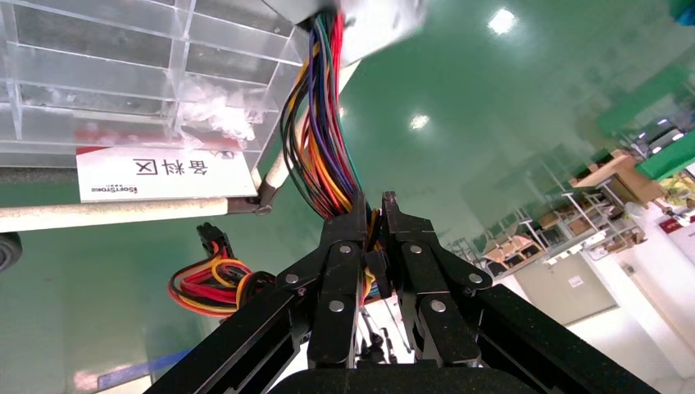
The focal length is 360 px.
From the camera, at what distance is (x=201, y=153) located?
0.472m

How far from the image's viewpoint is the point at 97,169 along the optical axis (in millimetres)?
389

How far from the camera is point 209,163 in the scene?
1.545 ft

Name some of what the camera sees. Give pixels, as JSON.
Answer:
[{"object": "box", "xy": [369, 20]}]

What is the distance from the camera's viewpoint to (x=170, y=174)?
1.416 ft
